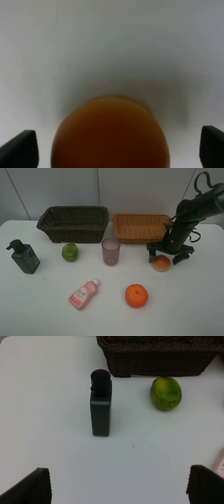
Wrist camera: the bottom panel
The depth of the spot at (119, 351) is 46 cm.
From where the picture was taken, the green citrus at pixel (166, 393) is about 45 cm away.
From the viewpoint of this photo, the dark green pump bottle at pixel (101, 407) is 35 cm away.
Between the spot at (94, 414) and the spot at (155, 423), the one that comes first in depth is the spot at (94, 414).
